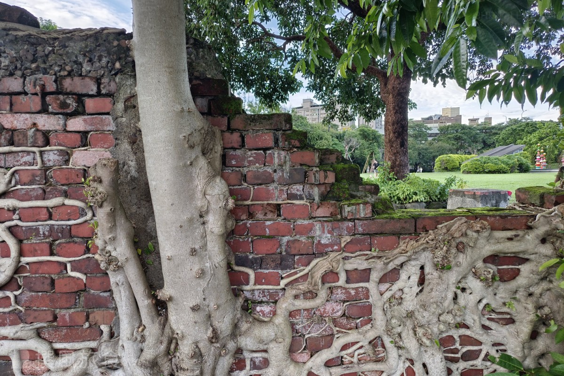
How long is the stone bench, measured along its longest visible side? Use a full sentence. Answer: The longest measurement of the stone bench is around 0.70 m.
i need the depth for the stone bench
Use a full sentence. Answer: Along the camera's viewing axis, the stone bench is 4.05 m out.
